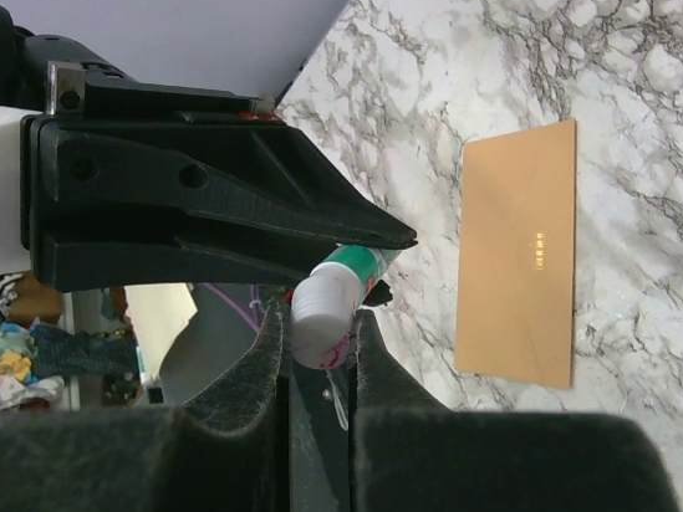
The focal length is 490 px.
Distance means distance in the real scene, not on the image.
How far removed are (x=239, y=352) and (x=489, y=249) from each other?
0.441 meters

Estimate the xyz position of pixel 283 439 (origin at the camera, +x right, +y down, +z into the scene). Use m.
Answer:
(-0.009, 0.028, 0.075)

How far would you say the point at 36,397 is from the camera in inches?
73.03

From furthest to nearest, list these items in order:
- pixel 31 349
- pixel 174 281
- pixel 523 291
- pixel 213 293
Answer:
pixel 31 349, pixel 213 293, pixel 523 291, pixel 174 281

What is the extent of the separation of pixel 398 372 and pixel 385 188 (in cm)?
47.8

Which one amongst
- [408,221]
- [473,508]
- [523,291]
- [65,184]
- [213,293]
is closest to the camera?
[473,508]

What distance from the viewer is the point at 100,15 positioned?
608 mm

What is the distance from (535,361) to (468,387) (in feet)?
0.239

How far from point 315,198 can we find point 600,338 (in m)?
0.291

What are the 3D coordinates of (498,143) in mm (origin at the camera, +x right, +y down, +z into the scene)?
(147, -106, 453)

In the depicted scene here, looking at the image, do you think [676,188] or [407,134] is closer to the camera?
[676,188]

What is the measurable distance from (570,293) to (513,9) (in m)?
0.277

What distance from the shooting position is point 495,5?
47.4cm

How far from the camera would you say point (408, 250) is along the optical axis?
0.523 m

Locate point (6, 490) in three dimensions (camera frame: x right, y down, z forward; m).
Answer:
(-0.021, 0.015, 0.031)

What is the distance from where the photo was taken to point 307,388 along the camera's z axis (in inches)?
4.21

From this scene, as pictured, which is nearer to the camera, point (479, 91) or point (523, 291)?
point (523, 291)

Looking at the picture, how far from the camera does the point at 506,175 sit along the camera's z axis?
17.41 inches

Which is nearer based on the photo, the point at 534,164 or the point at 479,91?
the point at 534,164

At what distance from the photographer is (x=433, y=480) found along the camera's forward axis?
0.100ft

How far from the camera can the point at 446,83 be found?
510 mm

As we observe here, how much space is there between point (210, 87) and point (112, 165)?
0.646 meters

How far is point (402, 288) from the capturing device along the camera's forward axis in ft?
1.714
